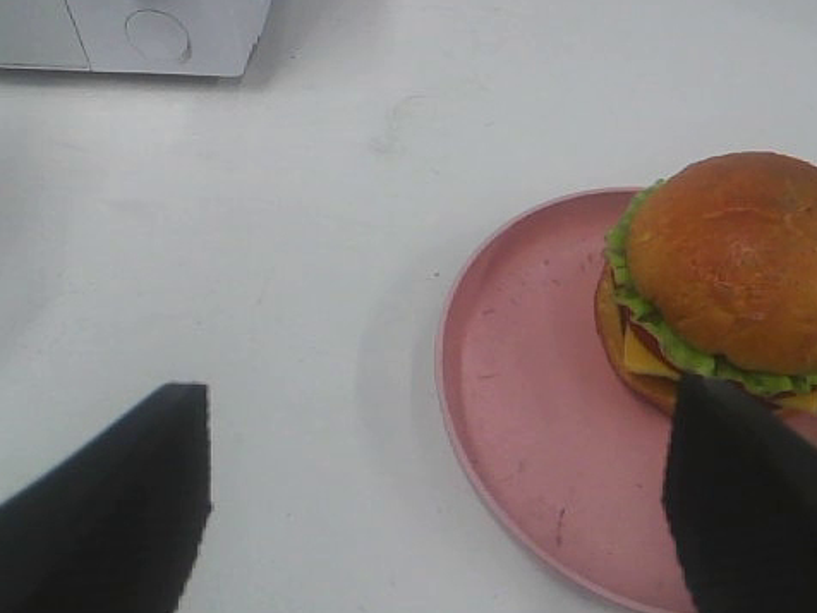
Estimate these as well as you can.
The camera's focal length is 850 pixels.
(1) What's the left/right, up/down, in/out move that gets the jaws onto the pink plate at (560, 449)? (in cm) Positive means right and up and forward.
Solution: 5.7, -15.4, 21.0
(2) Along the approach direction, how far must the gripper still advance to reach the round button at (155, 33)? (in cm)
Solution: 40.7
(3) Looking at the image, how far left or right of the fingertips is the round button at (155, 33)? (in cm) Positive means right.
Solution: -15.6
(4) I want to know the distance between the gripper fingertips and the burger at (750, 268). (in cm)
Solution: 24.1
